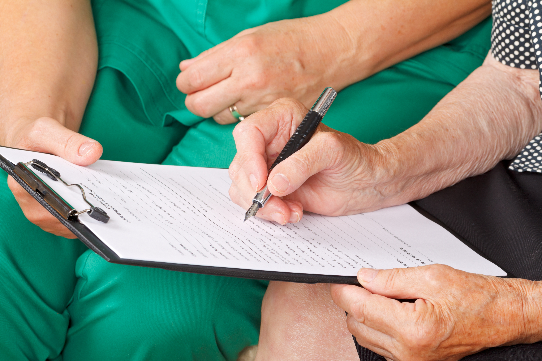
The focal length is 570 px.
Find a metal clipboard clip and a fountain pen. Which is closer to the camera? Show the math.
Metal clipboard clip: at (53, 195), depth ≈ 38.1 cm
Fountain pen: at (296, 143), depth ≈ 43.6 cm
Depths: 38.1 < 43.6
Closer: metal clipboard clip
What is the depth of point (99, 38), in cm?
61.8
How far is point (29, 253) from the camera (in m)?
0.485
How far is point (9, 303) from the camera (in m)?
0.450
